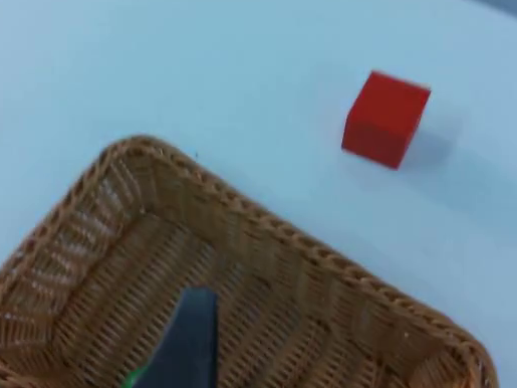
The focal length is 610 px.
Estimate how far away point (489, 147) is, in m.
0.496
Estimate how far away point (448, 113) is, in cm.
51.6
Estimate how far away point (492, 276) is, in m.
0.443
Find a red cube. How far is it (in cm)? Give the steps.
Location: (386, 112)
Edges: (368, 158), (398, 80)
Span in the image = √((398 − 368)² + (158 − 80)²) = 84 px
True span ≈ 6.6 cm
Depth = focal length × true span ÷ span in the image = 610 × 6.6 ÷ 84 = 47.9 cm
